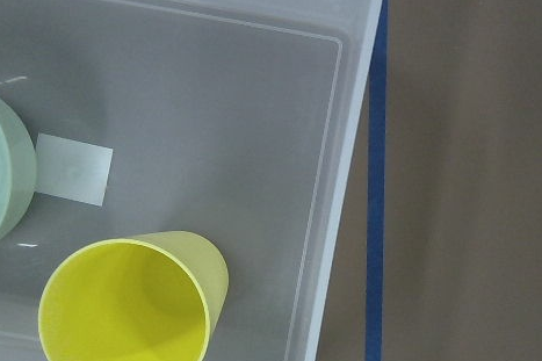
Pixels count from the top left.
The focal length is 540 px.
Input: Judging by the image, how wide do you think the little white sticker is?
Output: roughly 4.3cm
